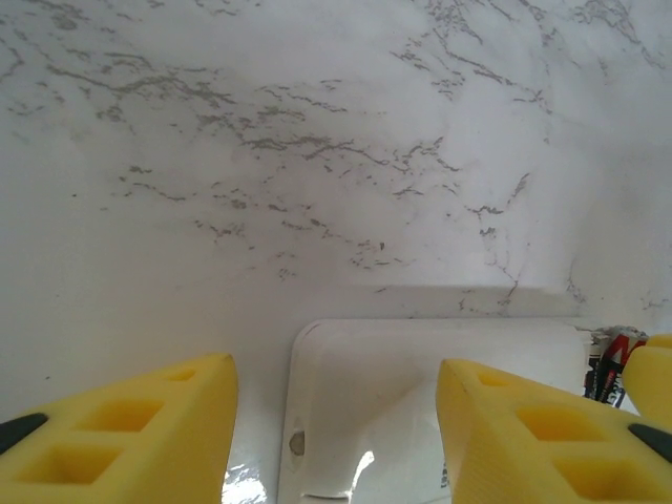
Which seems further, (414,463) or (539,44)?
(539,44)

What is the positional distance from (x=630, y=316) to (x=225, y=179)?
0.589 ft

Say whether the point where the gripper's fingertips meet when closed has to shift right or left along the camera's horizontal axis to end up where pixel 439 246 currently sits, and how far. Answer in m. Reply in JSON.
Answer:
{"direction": "right", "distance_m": 0.030}

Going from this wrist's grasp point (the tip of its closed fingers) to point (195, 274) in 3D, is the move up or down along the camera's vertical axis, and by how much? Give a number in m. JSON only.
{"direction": "up", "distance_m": 0.024}

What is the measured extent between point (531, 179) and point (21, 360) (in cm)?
14.7

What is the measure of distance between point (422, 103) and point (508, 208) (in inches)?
1.84

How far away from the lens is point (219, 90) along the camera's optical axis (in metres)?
0.088

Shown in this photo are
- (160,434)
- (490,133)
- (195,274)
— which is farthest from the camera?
(490,133)

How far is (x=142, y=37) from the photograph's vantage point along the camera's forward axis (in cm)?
8.1

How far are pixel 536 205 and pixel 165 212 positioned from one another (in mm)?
119

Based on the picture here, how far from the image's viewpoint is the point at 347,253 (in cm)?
10.6

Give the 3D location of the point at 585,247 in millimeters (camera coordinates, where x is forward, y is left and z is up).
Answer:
(156, -96, 1)

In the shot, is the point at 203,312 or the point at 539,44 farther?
the point at 539,44

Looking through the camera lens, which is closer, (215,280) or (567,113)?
(215,280)

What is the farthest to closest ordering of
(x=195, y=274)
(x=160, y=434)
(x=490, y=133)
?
(x=490, y=133)
(x=195, y=274)
(x=160, y=434)

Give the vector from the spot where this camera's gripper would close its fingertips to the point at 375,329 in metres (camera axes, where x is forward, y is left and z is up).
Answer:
(0.008, -0.009, 0.010)

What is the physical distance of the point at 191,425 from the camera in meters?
0.068

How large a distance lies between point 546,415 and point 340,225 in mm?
60

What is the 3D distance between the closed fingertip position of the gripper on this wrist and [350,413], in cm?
0.9

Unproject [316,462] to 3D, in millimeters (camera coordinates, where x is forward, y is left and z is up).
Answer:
(94, 4, -49)

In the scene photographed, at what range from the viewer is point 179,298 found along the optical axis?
0.087 meters

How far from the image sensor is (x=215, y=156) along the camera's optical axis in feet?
0.292

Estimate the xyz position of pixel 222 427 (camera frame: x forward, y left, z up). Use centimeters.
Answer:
(8.5, 2.4, -3.7)

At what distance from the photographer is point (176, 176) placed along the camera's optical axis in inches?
3.37

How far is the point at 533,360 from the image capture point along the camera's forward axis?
0.122 m

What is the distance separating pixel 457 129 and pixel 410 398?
7.7 cm

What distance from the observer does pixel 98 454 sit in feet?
0.191
